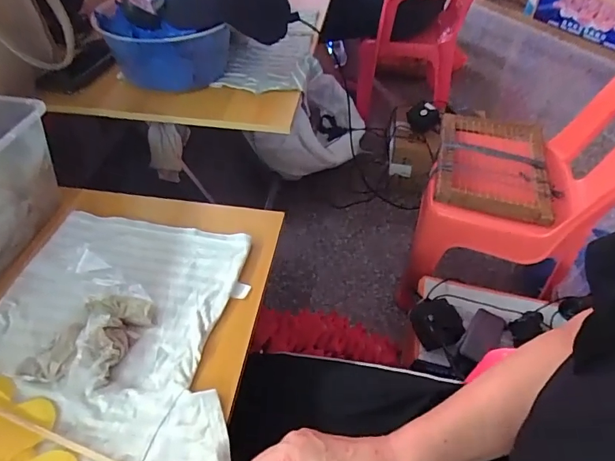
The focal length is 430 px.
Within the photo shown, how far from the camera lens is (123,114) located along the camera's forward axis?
69.5cm

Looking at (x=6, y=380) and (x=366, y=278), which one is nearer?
(x=6, y=380)

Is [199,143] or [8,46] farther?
[199,143]

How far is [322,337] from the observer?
0.883 meters

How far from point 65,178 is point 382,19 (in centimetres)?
99.0

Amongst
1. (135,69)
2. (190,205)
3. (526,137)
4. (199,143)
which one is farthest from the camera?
(199,143)

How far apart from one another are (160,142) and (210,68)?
8.98 inches

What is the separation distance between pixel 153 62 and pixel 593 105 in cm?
88.5

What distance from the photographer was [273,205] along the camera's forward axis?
4.217 feet

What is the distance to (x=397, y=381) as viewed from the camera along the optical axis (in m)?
0.511

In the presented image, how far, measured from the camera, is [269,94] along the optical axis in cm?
73.7

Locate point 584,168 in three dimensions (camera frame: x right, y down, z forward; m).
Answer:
(0.609, -0.137, 0.945)

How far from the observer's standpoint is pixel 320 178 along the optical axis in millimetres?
1323

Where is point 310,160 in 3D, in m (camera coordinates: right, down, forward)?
(0.008, -0.211, 1.291)

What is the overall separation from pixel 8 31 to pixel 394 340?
0.878 meters

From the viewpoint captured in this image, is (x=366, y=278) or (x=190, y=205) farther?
(x=366, y=278)

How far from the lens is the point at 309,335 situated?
2.879 feet

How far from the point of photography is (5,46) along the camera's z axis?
0.618 metres

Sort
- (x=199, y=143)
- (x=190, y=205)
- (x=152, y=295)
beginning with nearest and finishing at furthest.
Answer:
1. (x=152, y=295)
2. (x=190, y=205)
3. (x=199, y=143)

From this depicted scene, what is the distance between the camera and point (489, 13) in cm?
227.1

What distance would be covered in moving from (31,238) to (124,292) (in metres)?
0.178

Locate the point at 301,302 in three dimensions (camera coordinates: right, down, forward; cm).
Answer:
(-1.5, 17.8, 106.1)

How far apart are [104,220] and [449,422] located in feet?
1.567
